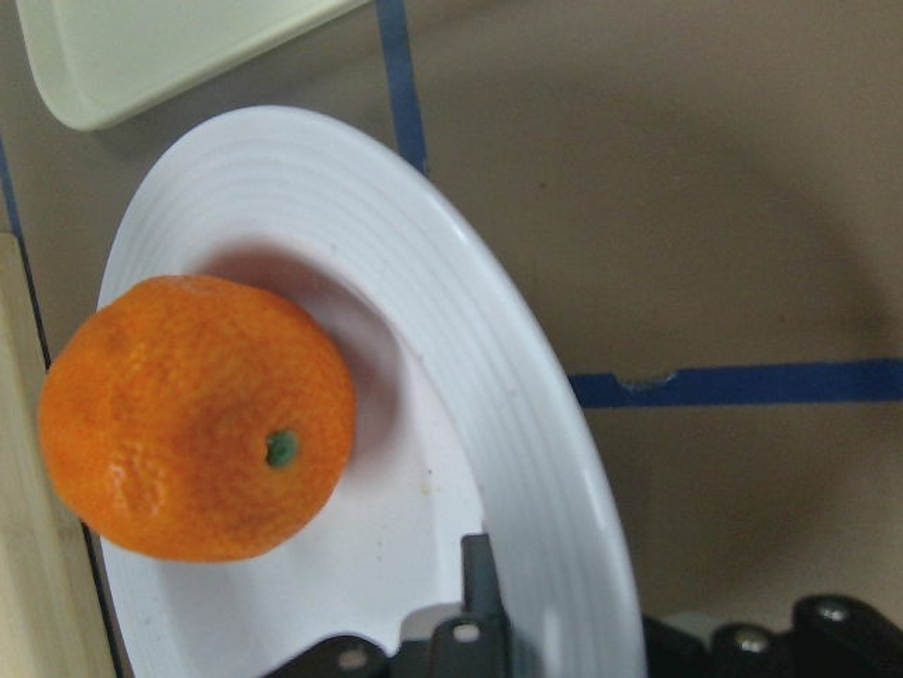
Is a right pan the correct fix for the plate at pixel 277,198 being off-centre?
A: no B: yes
A
Should someone behind the camera, looking the same way, grab the orange at pixel 195,417 with their right or left hand to avoid reaching across their body?
A: left B: right
A
Which side of the photo is the plate at pixel 277,198 on, left or right?
A: left B: right
A
